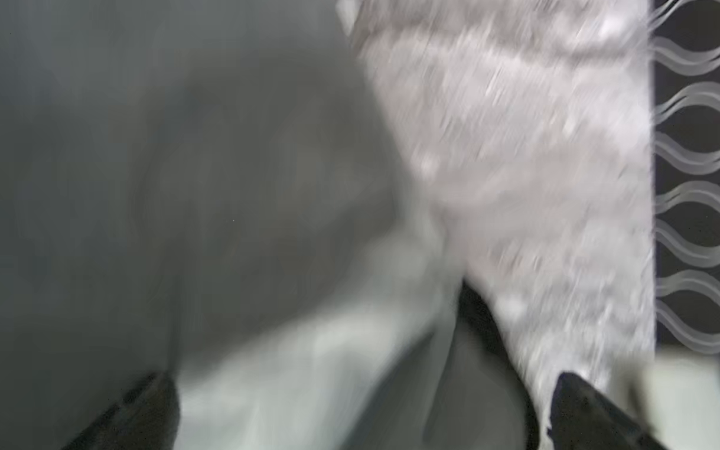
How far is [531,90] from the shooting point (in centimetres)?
20.6

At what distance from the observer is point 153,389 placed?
0.319 feet

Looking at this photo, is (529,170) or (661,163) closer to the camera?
(529,170)

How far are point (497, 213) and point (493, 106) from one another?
0.169ft

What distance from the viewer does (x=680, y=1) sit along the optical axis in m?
0.297

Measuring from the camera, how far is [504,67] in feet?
0.626

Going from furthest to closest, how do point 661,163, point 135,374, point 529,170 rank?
point 661,163, point 529,170, point 135,374

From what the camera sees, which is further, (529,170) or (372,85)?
(529,170)

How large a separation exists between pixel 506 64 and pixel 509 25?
18 millimetres

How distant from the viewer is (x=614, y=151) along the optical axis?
0.876ft

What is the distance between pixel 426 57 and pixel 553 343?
0.185 metres

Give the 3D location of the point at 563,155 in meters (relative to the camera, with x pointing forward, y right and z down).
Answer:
(0.231, 0.121, -0.040)

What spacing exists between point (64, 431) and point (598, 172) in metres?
0.288

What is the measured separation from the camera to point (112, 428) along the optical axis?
3.29 inches

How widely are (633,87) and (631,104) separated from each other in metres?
0.012

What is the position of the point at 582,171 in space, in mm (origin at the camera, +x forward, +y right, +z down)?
(245, 140, -33)

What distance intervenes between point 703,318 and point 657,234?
0.347ft

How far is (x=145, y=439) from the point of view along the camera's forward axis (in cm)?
9.4

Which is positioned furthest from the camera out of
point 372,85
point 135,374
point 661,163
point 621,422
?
point 661,163

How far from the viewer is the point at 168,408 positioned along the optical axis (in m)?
0.104

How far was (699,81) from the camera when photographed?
0.323 metres

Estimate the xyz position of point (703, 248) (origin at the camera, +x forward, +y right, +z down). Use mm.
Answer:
(363, 317, 19)

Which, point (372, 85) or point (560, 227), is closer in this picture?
point (372, 85)
